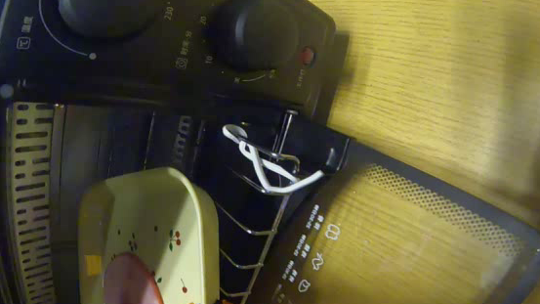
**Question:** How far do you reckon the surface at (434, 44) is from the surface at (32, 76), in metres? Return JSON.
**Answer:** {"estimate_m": 0.183}

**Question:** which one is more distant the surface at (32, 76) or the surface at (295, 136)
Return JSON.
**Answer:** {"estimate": "surface at (295, 136)"}

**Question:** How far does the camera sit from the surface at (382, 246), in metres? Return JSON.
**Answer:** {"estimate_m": 0.161}

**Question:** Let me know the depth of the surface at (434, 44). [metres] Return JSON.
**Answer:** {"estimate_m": 0.143}

